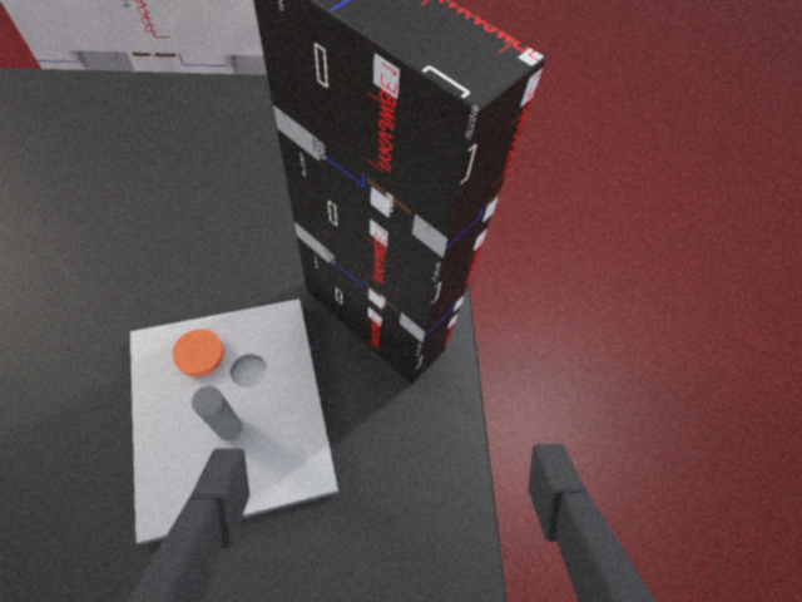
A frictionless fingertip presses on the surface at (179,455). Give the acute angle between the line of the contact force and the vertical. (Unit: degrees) 0 deg.
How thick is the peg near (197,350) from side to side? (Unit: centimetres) 3.5 cm.
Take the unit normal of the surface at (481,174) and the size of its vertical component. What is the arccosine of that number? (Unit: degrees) 90 deg.
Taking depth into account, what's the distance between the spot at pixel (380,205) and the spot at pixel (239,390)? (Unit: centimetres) 19.4 cm.
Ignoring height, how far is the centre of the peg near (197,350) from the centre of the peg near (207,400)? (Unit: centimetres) 6.1 cm.
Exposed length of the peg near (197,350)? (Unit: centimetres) 0.7 cm.
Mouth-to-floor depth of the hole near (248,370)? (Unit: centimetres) 0.9 cm.
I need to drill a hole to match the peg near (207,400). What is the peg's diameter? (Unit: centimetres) 1.8 cm.
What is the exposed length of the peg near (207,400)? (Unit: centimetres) 6.0 cm.
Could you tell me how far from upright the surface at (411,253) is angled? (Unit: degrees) 0 deg.
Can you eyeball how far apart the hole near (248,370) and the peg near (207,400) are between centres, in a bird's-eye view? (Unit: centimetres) 4.3 cm.
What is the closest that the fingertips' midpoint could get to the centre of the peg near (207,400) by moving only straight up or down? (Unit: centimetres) 12.3 cm.
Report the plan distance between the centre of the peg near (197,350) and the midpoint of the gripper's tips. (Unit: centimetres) 18.1 cm.
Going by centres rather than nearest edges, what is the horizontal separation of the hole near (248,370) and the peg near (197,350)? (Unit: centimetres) 3.9 cm.
